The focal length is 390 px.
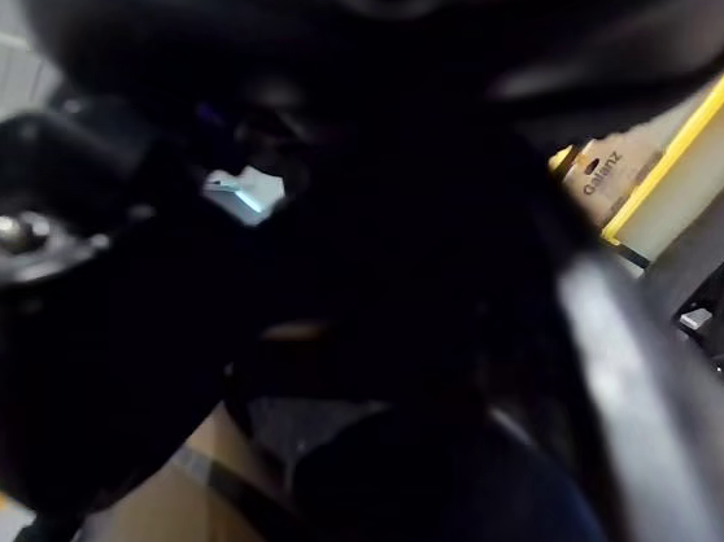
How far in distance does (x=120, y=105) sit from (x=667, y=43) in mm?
61

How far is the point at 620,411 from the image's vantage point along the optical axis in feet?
0.16

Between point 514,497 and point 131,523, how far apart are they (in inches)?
2.40

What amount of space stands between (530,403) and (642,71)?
43 mm

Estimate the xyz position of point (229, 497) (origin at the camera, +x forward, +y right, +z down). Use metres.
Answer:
(0.061, -0.020, 0.035)

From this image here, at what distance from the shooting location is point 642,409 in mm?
49

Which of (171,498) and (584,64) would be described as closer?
(584,64)

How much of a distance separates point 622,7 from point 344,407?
0.06 meters

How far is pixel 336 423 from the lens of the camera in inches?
2.25

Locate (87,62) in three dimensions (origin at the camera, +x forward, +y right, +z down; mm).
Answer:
(44, -31, -23)

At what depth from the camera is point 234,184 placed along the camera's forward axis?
2.23 inches

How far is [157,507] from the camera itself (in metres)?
0.06

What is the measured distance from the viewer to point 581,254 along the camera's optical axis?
52 millimetres

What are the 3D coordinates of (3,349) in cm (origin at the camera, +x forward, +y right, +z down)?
(3.7, -3.4, 0.7)

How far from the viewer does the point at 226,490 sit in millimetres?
61

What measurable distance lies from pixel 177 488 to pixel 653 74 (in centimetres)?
8.6

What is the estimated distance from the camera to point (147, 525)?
6.6cm

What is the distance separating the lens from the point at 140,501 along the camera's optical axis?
0.06m
